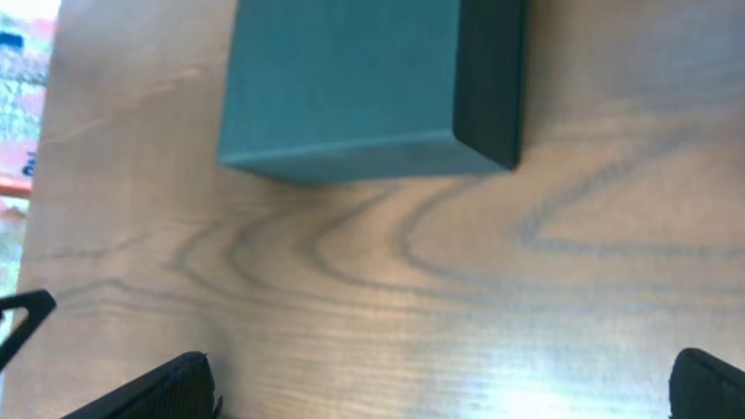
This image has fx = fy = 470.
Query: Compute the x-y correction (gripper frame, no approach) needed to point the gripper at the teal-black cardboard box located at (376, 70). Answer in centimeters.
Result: Left: 3.4 cm; up: 3.6 cm.
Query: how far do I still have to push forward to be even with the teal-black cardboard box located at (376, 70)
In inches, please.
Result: 8.0 in.
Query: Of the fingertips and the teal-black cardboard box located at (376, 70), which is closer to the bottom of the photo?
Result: The fingertips.
